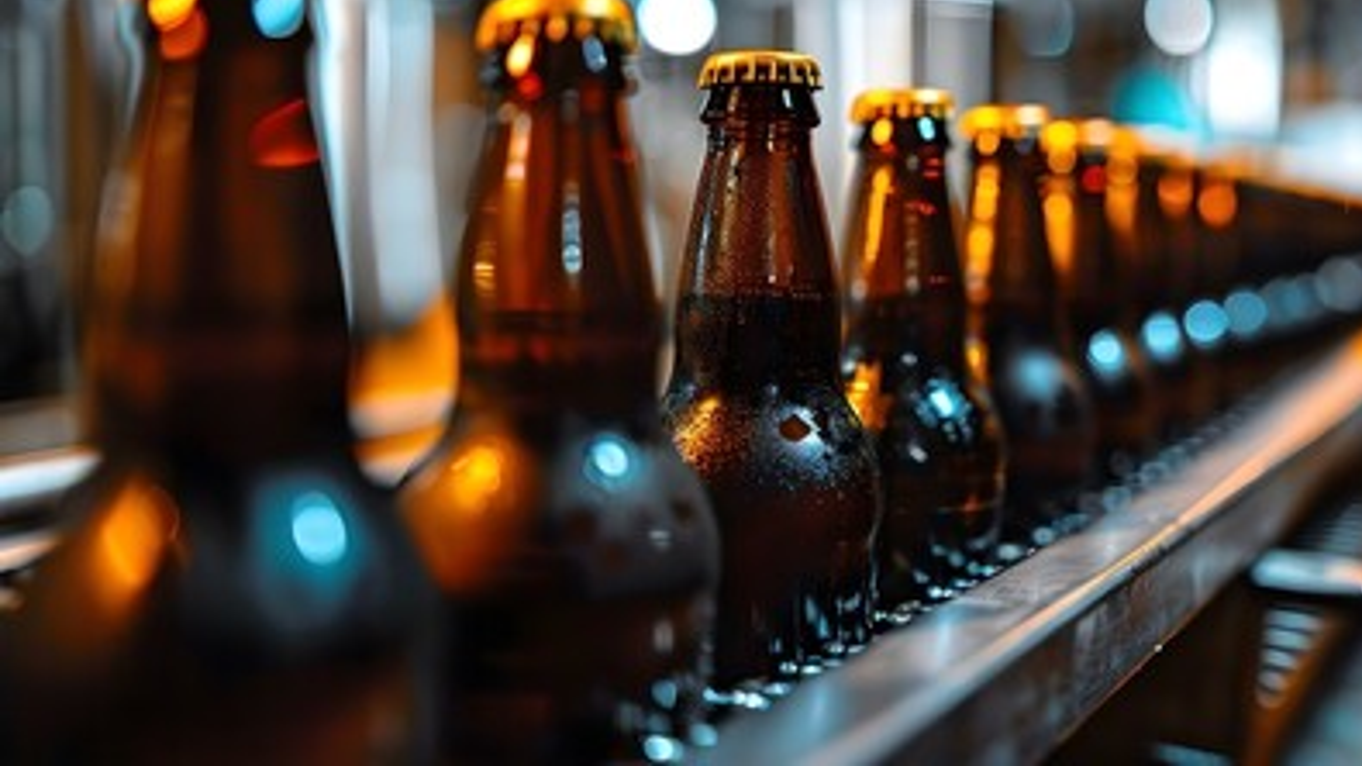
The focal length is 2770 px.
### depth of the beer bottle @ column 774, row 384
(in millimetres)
684 mm

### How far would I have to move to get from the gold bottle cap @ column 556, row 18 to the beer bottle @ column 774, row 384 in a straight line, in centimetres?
12.0 cm

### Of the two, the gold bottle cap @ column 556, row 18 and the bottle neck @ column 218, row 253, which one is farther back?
the gold bottle cap

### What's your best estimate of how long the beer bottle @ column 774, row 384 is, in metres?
0.153 m

